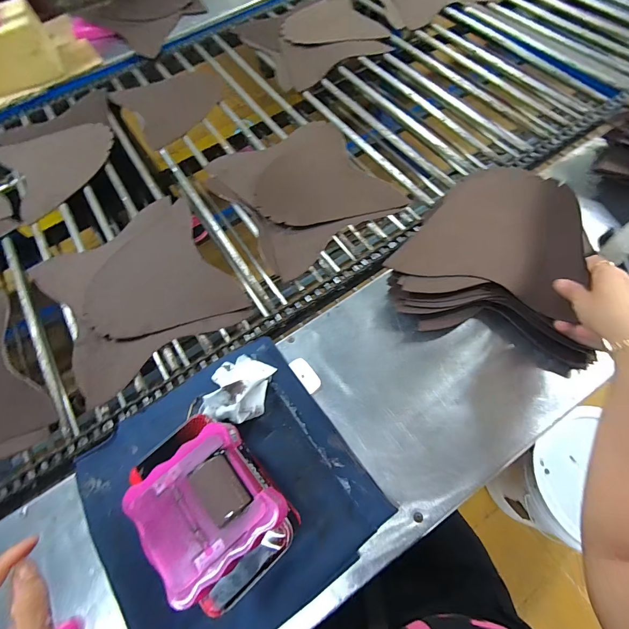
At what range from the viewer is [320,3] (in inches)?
35.07

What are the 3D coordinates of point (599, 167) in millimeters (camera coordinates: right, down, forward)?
(455, -234, 533)

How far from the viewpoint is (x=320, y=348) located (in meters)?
0.484

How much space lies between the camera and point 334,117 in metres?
0.719

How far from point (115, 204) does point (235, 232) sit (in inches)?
10.63

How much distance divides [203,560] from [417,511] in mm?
246

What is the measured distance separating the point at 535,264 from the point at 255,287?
412mm

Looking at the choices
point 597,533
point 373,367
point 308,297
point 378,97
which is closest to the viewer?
point 597,533

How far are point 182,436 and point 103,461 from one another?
161 mm

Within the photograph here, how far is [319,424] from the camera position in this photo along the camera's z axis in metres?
0.439

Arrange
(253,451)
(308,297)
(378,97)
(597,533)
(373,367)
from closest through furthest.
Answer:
(597,533) < (253,451) < (373,367) < (308,297) < (378,97)

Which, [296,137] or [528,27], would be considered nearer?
[296,137]

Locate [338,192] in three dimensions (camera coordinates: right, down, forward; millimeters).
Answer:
(45, -227, 624)

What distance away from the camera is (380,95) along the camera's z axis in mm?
742

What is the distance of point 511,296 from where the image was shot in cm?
45.3

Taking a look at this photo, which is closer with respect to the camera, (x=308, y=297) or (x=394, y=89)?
(x=308, y=297)

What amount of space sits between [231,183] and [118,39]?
606 millimetres

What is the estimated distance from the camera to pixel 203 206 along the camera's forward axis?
0.626m

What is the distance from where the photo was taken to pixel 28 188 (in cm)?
68.1

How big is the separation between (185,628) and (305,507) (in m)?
0.165

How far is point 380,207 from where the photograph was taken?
0.601 metres

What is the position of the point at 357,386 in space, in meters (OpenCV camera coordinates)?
(0.058, 0.099, 0.458)
